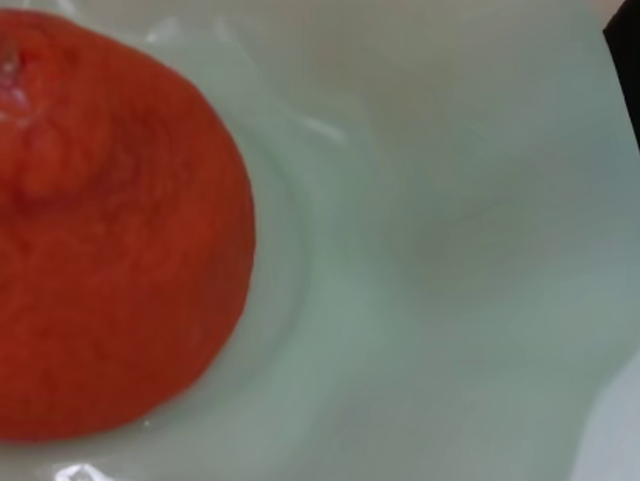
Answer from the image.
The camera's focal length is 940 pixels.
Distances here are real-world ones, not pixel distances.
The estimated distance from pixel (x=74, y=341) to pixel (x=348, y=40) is 0.12 m.
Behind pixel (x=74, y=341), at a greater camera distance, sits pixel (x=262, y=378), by 0.04 m.
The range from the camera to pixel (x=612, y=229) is 0.21 m.
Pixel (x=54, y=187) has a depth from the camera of 0.17 m.
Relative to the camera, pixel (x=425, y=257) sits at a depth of 0.23 m.
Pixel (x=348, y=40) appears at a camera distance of 0.25 m.
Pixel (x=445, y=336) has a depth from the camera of 0.22 m.
